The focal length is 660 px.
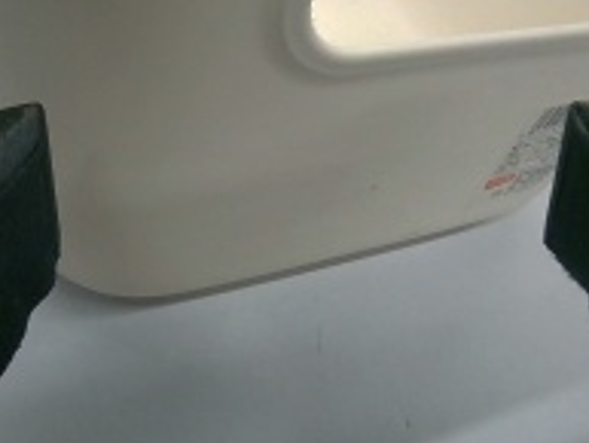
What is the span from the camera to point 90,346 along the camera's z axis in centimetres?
15.8

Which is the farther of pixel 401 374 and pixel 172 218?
pixel 401 374

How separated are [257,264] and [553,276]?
3.79 inches

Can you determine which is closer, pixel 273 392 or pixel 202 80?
pixel 202 80

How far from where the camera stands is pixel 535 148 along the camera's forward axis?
0.558 ft

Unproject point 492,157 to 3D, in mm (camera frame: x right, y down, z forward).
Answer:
(48, -16, 164)

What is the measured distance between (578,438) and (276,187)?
4.09 inches

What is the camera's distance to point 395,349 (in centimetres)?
17.7

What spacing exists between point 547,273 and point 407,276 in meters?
0.047

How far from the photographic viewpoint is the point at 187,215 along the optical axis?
0.135m

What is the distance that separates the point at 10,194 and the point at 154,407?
84mm

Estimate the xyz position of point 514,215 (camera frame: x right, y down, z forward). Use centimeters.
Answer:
(7.0, -0.2, 21.7)

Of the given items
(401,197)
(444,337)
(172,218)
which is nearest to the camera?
(172,218)

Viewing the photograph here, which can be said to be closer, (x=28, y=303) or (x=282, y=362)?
(x=28, y=303)

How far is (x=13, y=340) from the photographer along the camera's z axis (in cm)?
8.5

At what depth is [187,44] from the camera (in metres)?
0.095

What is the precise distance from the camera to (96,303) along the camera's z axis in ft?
0.540

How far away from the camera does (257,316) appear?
0.172 metres

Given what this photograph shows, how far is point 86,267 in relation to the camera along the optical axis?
0.483 ft

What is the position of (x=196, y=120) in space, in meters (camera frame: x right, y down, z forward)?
(-0.017, -0.017, 0.110)

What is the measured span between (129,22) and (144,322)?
3.63 inches

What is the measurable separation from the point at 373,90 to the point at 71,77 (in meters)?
0.054

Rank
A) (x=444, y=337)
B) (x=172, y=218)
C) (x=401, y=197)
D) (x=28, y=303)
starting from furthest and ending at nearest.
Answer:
(x=444, y=337), (x=401, y=197), (x=172, y=218), (x=28, y=303)
